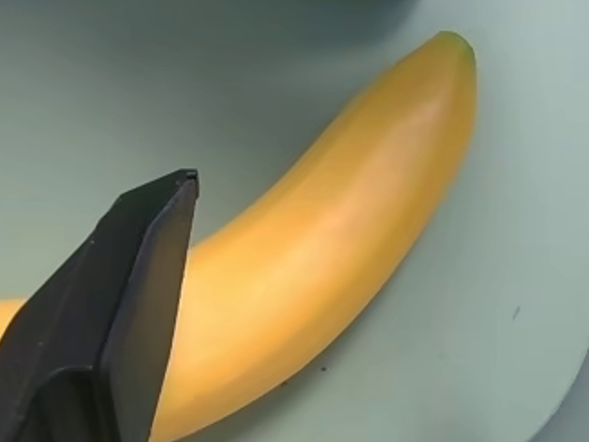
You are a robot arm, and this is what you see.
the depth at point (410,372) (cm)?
18.5
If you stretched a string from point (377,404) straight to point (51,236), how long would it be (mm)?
93
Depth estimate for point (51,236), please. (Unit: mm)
185
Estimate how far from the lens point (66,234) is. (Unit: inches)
7.3
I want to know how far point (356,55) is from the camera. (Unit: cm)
19.7
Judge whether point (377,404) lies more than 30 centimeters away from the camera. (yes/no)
no
